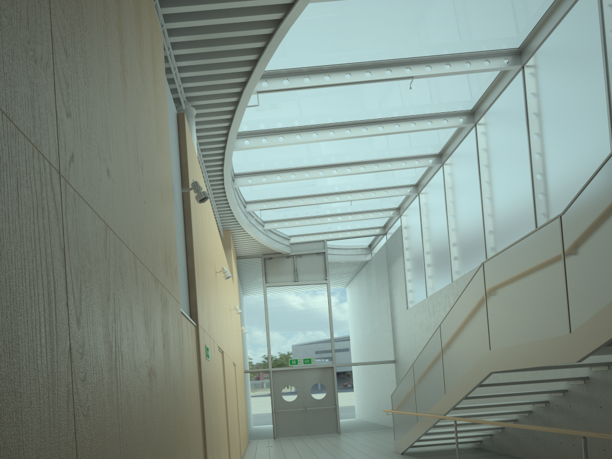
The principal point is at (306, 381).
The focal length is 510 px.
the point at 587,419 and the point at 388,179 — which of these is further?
the point at 388,179

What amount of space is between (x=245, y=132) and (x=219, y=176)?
94 cm

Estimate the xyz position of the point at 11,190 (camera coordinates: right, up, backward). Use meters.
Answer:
(-0.73, 0.47, -1.26)

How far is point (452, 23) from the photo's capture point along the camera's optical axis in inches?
263

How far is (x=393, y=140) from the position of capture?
32.6 feet

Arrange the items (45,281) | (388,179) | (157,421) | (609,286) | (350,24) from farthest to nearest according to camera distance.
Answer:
1. (388,179)
2. (350,24)
3. (609,286)
4. (157,421)
5. (45,281)

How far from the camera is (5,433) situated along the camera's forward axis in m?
1.15

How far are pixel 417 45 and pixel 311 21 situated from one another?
1695 millimetres

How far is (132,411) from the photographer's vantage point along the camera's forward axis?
7.38 ft

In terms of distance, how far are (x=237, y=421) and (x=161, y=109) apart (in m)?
7.62

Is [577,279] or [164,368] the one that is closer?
[164,368]

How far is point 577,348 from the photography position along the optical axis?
13.5ft

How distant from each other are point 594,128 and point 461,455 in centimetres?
536

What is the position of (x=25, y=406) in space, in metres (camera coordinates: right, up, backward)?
(-0.69, -0.06, -1.25)

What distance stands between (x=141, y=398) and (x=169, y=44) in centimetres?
495

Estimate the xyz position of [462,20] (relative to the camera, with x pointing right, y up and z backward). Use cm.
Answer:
(205, 472, -663)

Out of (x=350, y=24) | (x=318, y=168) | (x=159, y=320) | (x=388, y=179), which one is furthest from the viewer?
(x=388, y=179)

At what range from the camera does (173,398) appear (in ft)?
10.7

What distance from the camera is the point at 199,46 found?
18.7ft

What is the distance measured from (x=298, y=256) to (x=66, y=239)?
14.7 meters

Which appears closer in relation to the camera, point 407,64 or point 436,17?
point 436,17

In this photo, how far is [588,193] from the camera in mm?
3886

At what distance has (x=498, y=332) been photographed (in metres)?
5.51
